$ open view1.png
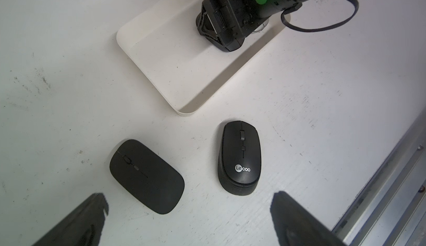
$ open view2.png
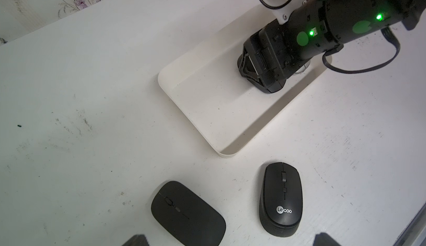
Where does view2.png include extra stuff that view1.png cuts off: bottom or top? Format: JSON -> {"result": "top"}
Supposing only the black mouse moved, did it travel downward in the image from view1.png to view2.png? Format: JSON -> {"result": "yes"}
